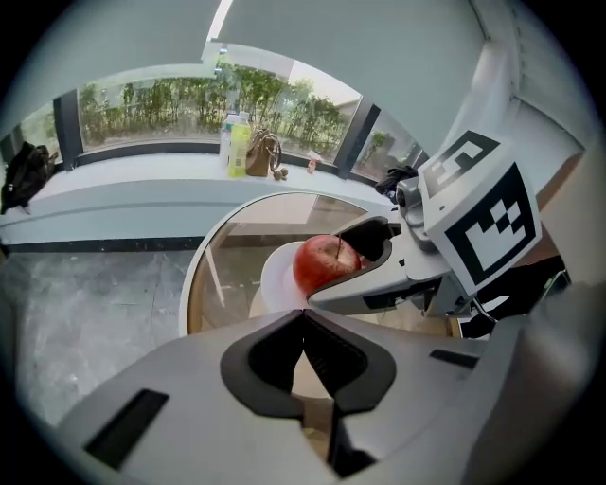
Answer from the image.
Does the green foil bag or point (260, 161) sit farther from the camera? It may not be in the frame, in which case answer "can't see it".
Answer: can't see it
camera to the small white plate distance pls
It may not be in the frame, in which case answer "can't see it".
Answer: 191 millimetres
Camera-to-bag at (258, 162) range? It may not be in the frame, in which case answer "can't see it".
Answer: 526 millimetres
Tell me the distance from the camera to the red apple. It may not be in the frame, in which case answer "can't see it".
Answer: 137 millimetres
